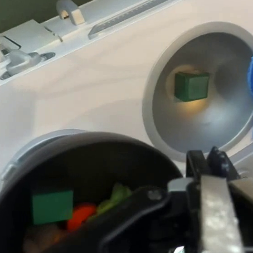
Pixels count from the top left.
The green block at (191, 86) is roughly 43 millimetres across.
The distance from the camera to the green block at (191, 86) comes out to 408 millimetres.
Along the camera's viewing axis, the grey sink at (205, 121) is 434 millimetres out.
